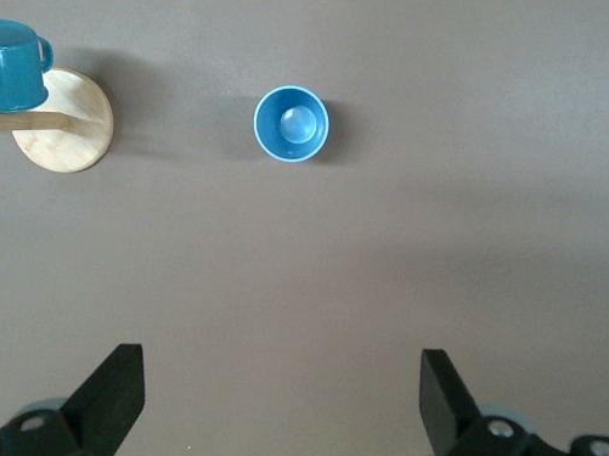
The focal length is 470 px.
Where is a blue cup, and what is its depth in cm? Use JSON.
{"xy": [5, 57], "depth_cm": 44.0}
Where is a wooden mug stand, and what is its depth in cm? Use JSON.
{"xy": [63, 136], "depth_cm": 59.5}
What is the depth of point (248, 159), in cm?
60.3
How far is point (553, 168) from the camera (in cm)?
58.9
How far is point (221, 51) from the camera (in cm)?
58.3
